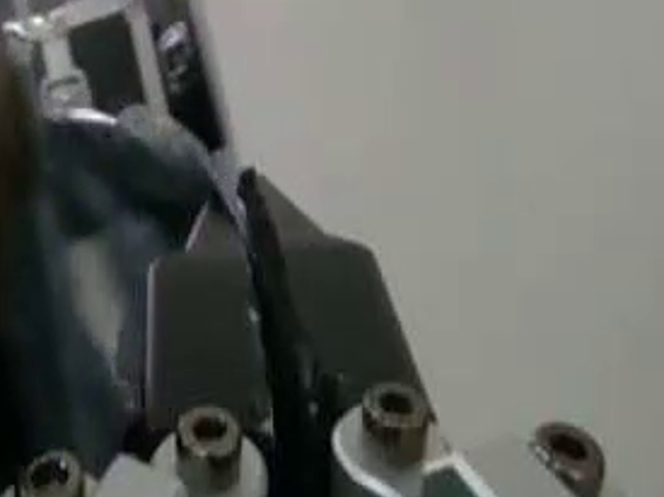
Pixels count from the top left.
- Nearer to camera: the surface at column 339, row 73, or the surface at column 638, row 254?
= surface at column 638, row 254
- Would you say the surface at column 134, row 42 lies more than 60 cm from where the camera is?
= yes
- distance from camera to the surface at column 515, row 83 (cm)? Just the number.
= 54.6
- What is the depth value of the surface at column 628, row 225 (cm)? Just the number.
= 50.4
